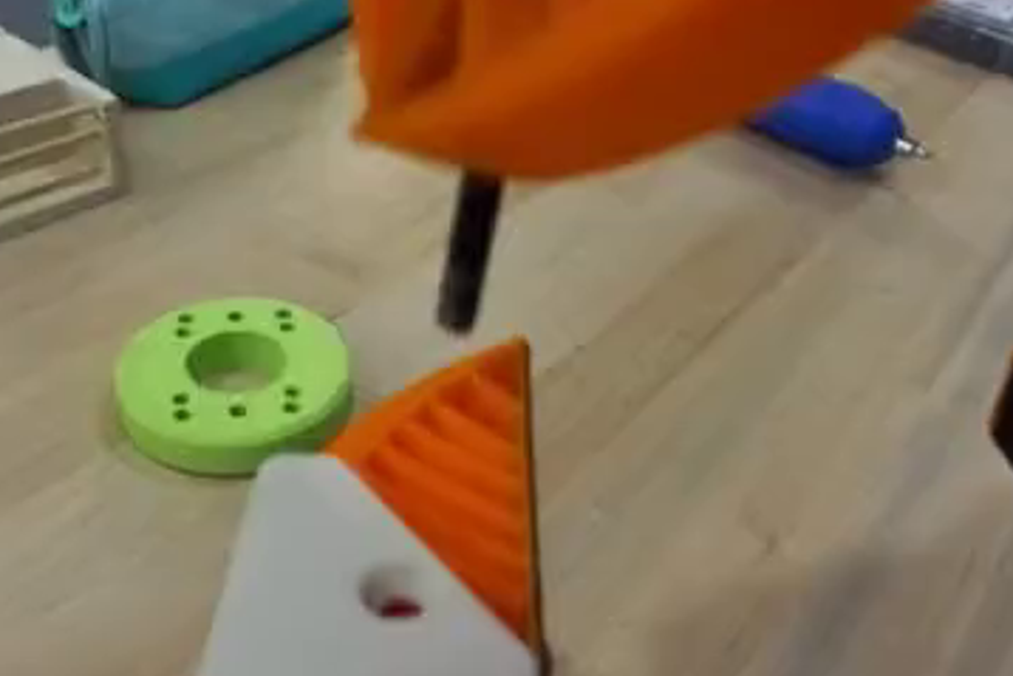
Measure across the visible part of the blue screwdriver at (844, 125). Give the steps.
True size ≈ 4.9 cm
Edges: (826, 165), (861, 88)
Apparent size = √((861 − 826)² + (165 − 88)²) = 85 px
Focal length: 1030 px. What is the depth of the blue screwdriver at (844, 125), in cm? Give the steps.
Depth = focal length × true size / apparent size = 1030 × 4.9 / 85 = 59.4 cm
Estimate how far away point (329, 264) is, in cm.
49.0
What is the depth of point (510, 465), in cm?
16.5
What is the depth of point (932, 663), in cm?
34.8
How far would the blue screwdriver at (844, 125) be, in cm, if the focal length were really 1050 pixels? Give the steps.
Depth = focal length × true size / apparent size = 1050 × 4.9 / 85 = 60.5 cm
